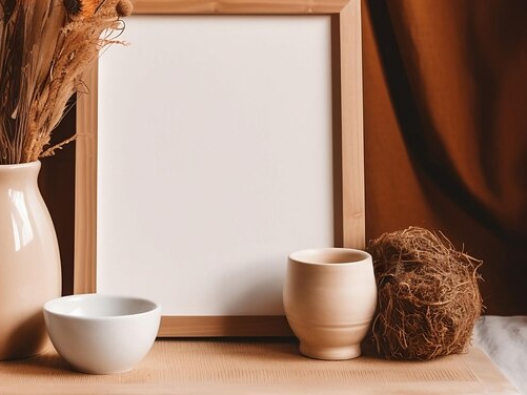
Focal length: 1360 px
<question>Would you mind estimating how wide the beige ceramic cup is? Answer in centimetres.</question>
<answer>7.8</answer>
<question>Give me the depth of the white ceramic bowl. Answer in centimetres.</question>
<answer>108.8</answer>
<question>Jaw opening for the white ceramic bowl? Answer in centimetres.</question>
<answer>8.8</answer>
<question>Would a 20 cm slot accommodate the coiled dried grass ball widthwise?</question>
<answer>yes</answer>
